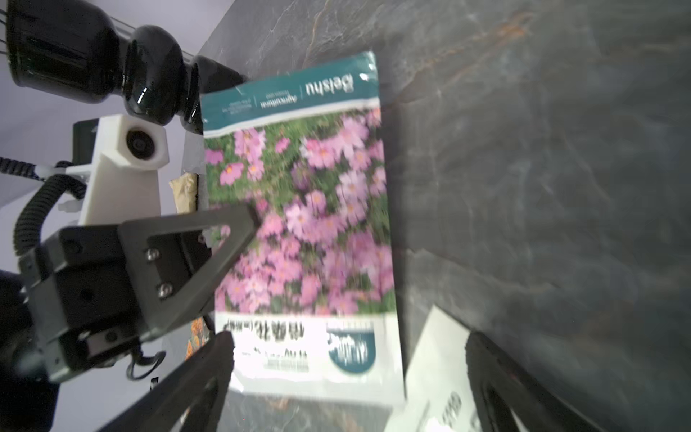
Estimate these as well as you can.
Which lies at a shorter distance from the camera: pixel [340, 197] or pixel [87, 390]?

Pixel [340, 197] is closer to the camera.

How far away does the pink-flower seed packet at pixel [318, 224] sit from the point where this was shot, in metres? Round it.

That's 0.13 metres.

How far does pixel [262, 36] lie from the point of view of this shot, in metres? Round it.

About 0.29 metres from the camera.

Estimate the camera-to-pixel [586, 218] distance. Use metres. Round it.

Maybe 0.08 metres.

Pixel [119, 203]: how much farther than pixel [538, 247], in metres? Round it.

0.06 metres farther.

